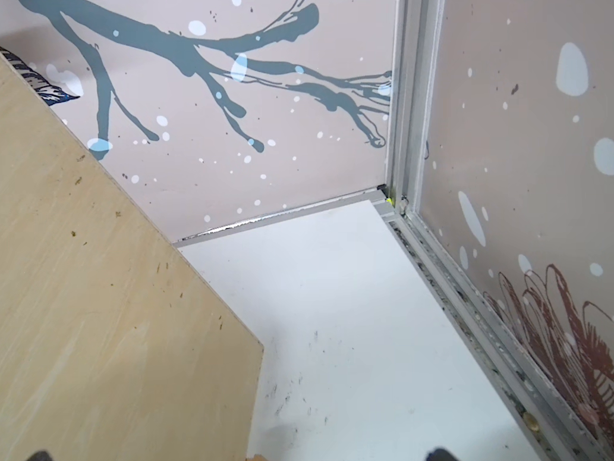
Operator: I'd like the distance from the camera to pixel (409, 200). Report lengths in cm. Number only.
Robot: 63.4
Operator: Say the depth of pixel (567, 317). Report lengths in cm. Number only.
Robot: 39.1
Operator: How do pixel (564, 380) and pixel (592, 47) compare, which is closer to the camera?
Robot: pixel (592, 47)
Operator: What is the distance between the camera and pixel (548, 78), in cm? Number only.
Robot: 34.2
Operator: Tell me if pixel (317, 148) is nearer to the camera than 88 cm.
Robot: yes
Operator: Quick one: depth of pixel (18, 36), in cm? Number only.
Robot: 39.4
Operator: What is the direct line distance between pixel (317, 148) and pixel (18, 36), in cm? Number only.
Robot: 38.4
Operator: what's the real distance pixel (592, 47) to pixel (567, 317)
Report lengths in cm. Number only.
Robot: 20.7
